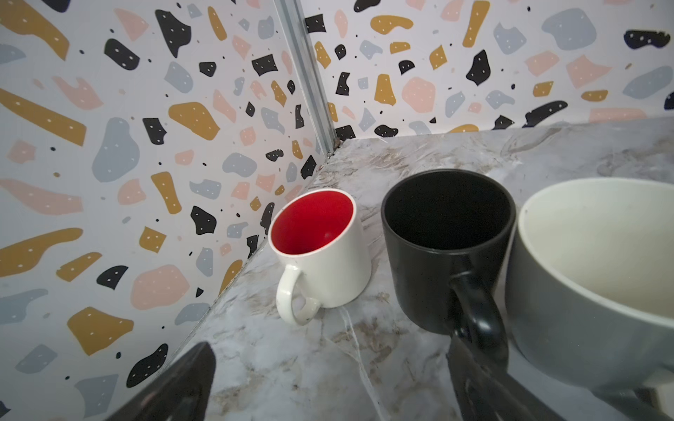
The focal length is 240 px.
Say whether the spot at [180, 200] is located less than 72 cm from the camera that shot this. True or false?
True.
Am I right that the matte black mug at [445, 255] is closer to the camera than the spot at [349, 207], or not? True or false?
True.
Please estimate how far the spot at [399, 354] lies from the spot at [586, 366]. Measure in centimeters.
10.8 cm.
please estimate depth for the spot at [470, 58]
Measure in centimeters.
35.1 cm.
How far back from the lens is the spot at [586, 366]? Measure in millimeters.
114 mm.
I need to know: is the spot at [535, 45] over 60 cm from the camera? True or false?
False.
